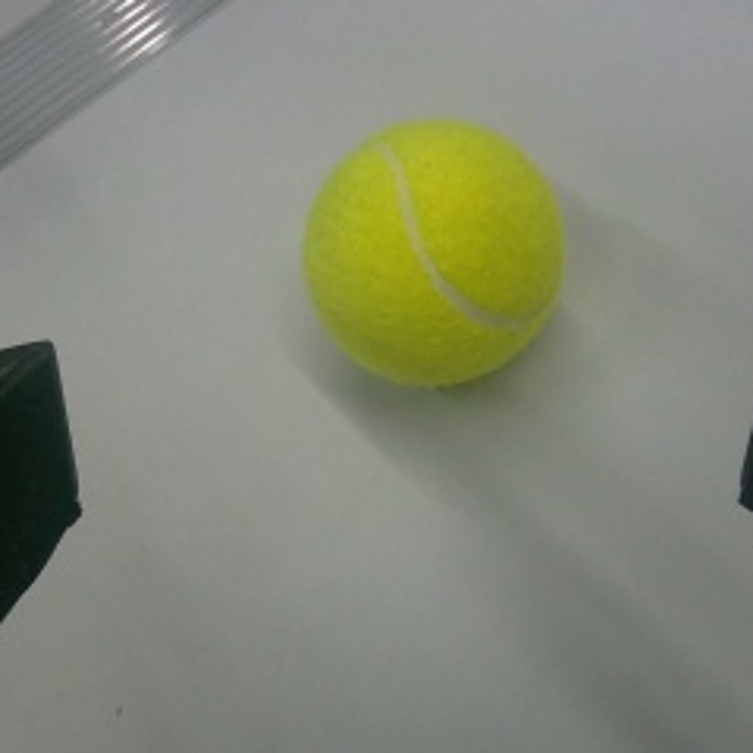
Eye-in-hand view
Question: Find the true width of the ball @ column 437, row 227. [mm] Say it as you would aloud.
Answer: sixty millimetres

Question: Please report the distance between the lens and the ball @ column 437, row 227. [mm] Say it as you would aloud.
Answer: one hundred forty-five millimetres

